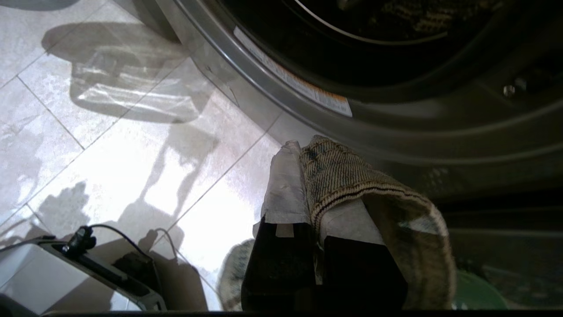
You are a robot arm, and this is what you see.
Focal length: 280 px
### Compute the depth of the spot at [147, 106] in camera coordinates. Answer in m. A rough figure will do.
It's about 0.81 metres away.

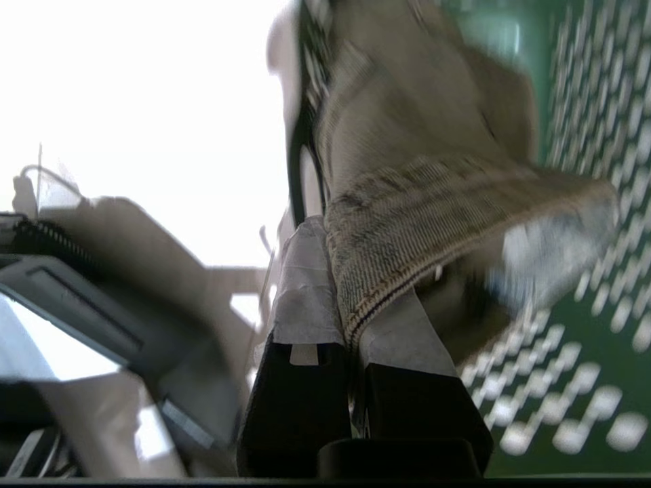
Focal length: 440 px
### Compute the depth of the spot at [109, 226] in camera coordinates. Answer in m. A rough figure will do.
It's about 0.58 metres away.

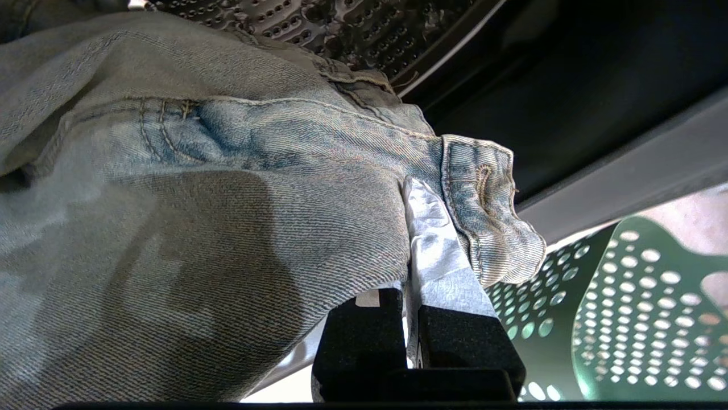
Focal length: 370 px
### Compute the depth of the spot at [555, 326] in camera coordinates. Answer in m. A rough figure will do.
It's about 0.40 metres away.

